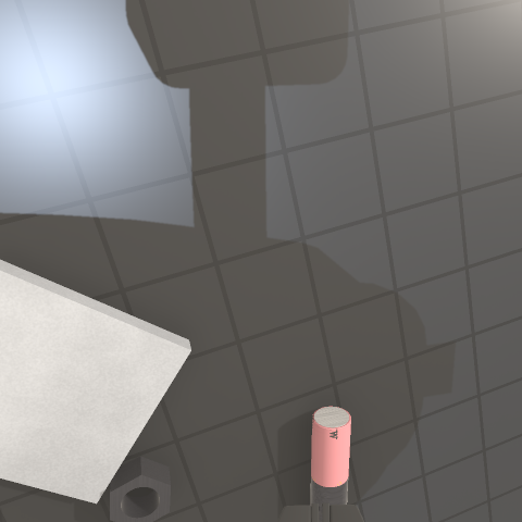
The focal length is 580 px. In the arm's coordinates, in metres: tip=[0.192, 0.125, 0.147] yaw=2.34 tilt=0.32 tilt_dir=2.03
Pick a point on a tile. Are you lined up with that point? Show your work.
Tile: pixel (66, 383)
Going straight down, the gripper lands at: (256, 365)
Gap right in the image: about -0.060 m
Gap up in the image: about 0.009 m (as if seen from straight overhead; perspective puts the point's pixel below the landing spot)
Image right, in the arm's axes = (cos(yaw), sin(yaw)) = (cos(2.34), sin(2.34)) = (-0.696, 0.718)
Image up, in the arm's axes = (-sin(yaw), cos(yaw)) = (-0.718, -0.696)
Move = gap right * image right + gap up * image up = -0.060 * (-0.696, 0.718) + 0.009 * (-0.718, -0.696) = (0.035, -0.049) m
Target = tip + move = (0.192, 0.125) + (0.035, -0.049) = (0.227, 0.076) m
Length of the move = sqrt(0.035^2 + (-0.049)^2) = 0.060 m
Lined up (within 0.02 m)? 0.060 >= 0.02, so no
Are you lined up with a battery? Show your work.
Battery: pixel (330, 457)
Going straight down, the gripper lands at: (256, 365)
Gap right in the image: about 0.022 m
Gap up in the image: about -0.034 m
Image right, in the arm's axes = (cos(yaw), sin(yaw)) = (cos(2.34), sin(2.34)) = (-0.696, 0.718)
Image up, in the arm's axes = (-sin(yaw), cos(yaw)) = (-0.718, -0.696)
Move = gap right * image right + gap up * image up = 0.022 * (-0.696, 0.718) + (-0.034) * (-0.718, -0.696) = (0.009, 0.039) m
Target = tip + move = (0.192, 0.125) + (0.009, 0.039) = (0.201, 0.164) m
Length of the move = sqrt(0.009^2 + 0.039^2) = 0.040 m
Lined up (within 0.02 m)? 0.040 >= 0.02, so no
